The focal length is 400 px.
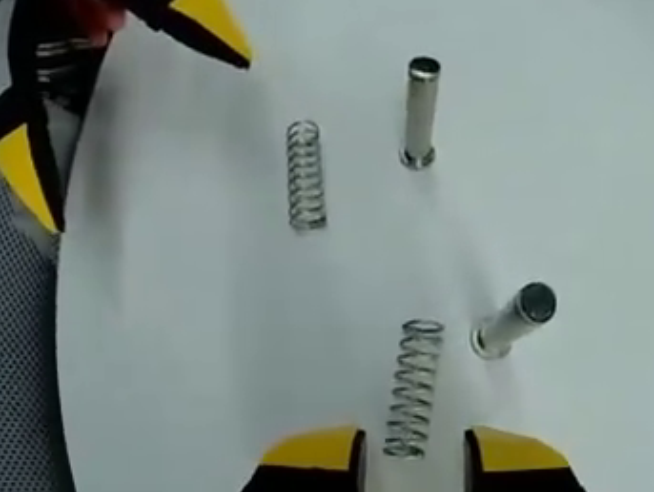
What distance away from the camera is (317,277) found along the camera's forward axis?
6.63 inches

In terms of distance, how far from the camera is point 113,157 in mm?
222

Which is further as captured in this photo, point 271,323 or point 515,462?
point 271,323

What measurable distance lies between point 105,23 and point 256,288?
177 millimetres

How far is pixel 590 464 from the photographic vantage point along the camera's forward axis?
11.7cm

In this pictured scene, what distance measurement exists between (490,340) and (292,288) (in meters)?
0.082

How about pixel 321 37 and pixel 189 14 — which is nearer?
pixel 189 14

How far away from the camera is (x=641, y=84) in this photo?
0.187 m

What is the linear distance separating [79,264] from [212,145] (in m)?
0.100

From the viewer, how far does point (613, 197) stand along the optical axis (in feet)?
0.525

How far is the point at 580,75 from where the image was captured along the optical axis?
0.195 m

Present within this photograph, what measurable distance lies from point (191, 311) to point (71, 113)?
19.8 centimetres

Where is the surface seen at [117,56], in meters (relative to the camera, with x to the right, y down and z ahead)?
(-0.178, -0.152, 0.273)

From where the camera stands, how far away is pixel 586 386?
130mm

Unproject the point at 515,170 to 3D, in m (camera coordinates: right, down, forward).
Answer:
(0.088, -0.037, 0.174)

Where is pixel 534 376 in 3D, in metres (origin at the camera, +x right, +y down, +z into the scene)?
(0.079, 0.051, 0.136)

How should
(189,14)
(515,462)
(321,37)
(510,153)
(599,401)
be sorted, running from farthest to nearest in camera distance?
(321,37)
(510,153)
(189,14)
(599,401)
(515,462)

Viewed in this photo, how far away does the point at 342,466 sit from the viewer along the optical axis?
3.38 inches

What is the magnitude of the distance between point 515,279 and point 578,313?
0.032 meters

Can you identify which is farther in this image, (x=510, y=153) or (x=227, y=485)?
(x=510, y=153)

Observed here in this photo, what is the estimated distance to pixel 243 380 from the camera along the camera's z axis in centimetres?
15.6

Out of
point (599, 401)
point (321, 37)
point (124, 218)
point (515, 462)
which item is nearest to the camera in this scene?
point (515, 462)

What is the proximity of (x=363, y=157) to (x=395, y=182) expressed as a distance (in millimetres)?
21
